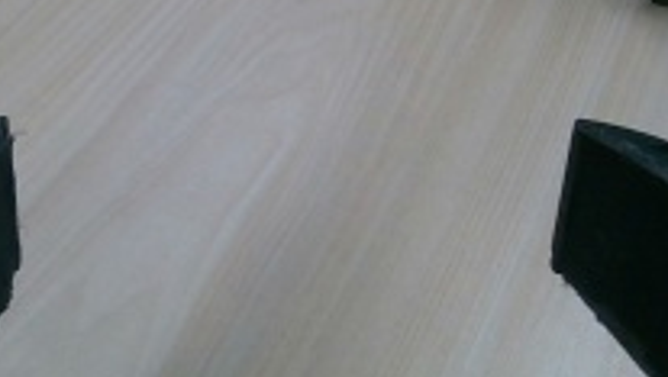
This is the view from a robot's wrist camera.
Q1. Which one is deeper in the image, point column 598, row 75 or point column 159, row 223?
A1. point column 598, row 75

Q2. Depth estimate for point column 546, row 169, please. Use centimetres. Just the number.
A2. 27

Q3. How far away does point column 117, row 182 sit from the point where this was shot in centimetres? Just the number.
A3. 24

Q4. How far away does point column 82, row 8 sit from the point where this was shot in centimetres? Just the number.
A4. 28

Q5. the depth at point column 269, row 236 in centimetres? Just the number.
A5. 24

Q6. Depth estimate for point column 162, row 46, please. Use centimetres. Just the number.
A6. 27

Q7. What distance separates point column 162, row 46 from point column 159, row 223 in centimetres? Just the number.
A7. 8

